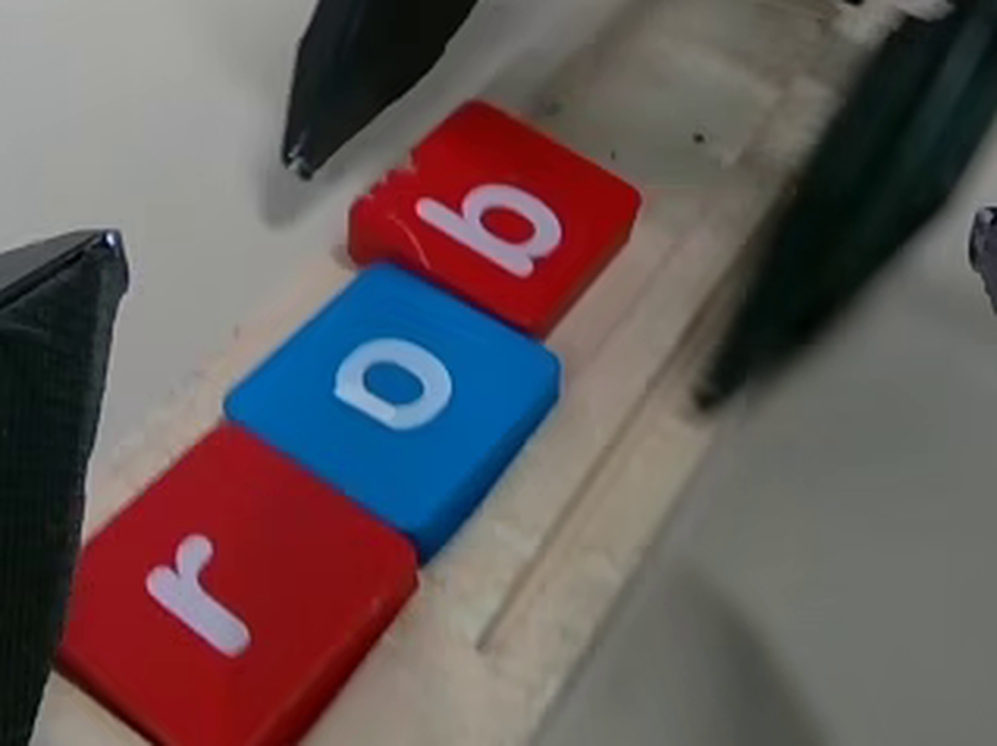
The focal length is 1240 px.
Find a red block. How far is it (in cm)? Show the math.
Pixel: (239, 587)
Edges: (131, 722), (318, 482)
Size in pixels = √((318 − 131)² + (722 − 482)²) = 304 px
True size ≈ 3.1 cm
Distance = focal length × true size / size in pixels = 1240 × 3.1 / 304 = 12.6 cm
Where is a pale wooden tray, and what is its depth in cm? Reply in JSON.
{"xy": [700, 86], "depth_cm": 20.7}
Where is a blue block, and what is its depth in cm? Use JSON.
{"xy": [399, 396], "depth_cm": 14.9}
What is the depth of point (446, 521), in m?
0.139
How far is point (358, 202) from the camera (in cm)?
17.2
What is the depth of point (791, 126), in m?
0.197
